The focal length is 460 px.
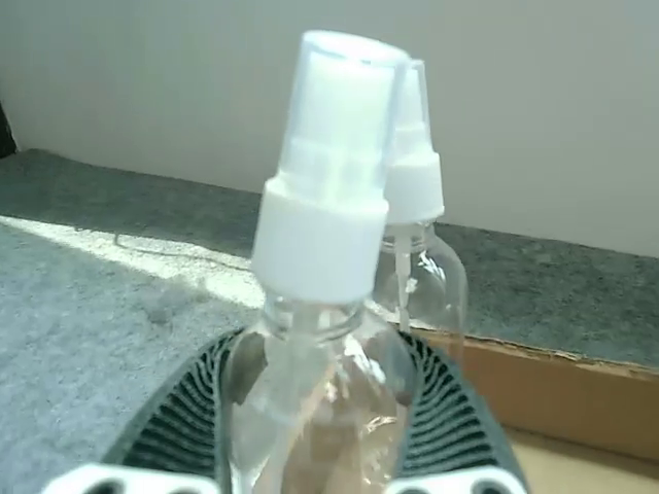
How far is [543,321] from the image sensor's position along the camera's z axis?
0.825 ft

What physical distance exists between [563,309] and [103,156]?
481mm

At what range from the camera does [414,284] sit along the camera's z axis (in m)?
0.14

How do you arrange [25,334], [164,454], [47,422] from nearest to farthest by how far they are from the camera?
[164,454] < [47,422] < [25,334]

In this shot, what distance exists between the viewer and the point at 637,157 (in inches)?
11.08

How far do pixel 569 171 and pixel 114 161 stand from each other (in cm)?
44.7

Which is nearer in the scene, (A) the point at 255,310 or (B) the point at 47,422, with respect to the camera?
(B) the point at 47,422

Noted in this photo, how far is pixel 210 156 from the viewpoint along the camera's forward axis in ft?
1.45

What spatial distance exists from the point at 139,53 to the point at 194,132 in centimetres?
8.3

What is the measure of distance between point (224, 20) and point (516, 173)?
25.3 centimetres

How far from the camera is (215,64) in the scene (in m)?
0.39

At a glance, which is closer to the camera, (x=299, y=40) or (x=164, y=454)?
(x=164, y=454)

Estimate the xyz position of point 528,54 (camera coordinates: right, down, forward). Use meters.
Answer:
(0.114, -0.118, 0.283)

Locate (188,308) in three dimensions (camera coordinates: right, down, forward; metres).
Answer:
(-0.091, 0.036, 0.278)

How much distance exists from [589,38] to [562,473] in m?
0.23

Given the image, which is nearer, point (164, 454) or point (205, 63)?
point (164, 454)

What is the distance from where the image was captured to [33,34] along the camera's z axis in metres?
0.48

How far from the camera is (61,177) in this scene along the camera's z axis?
0.49 metres

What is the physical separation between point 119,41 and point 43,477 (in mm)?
382

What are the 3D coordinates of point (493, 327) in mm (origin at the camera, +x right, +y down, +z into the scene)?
(82, 43, 249)

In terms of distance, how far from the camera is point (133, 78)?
0.44m

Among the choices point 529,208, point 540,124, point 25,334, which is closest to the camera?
point 25,334

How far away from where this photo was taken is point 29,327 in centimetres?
27.0
